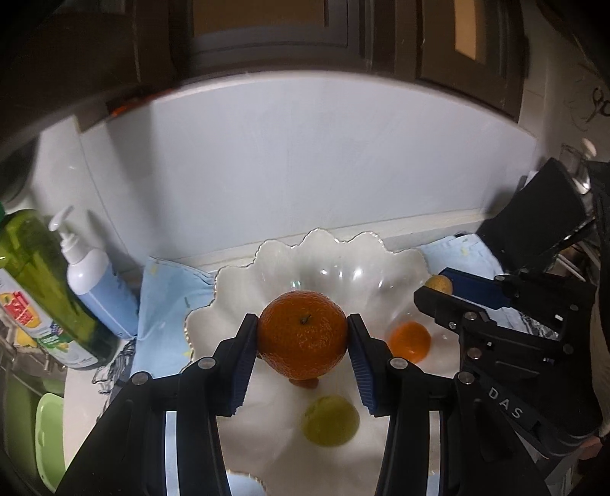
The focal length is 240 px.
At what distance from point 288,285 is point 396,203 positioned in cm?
18.4

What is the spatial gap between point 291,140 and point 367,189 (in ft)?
0.375

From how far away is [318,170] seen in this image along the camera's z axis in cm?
23.8

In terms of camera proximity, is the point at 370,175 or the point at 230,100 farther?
the point at 370,175

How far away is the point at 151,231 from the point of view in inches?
8.94

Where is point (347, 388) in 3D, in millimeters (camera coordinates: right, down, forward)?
(45, 127, 204)

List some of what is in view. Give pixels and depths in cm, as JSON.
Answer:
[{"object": "pebbly-skinned orange", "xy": [303, 335], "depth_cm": 9.5}, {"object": "glossy white scalloped bowl", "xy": [336, 244], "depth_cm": 28.0}, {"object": "green fruit", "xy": [330, 421], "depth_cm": 14.6}]

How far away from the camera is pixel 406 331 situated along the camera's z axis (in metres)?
0.208

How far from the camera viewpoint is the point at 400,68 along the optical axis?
0.718 ft

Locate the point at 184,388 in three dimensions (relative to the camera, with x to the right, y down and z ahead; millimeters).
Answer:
(-38, 41, 60)

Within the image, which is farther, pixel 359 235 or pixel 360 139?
pixel 359 235

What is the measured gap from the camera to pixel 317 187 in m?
0.252

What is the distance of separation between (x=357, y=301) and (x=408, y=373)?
0.670 ft

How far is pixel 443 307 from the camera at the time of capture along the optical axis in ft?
0.384

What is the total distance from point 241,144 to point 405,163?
0.641 ft

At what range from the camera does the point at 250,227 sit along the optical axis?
266 millimetres

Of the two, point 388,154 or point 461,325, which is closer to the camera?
point 461,325

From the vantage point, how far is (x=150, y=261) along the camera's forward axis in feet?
0.792
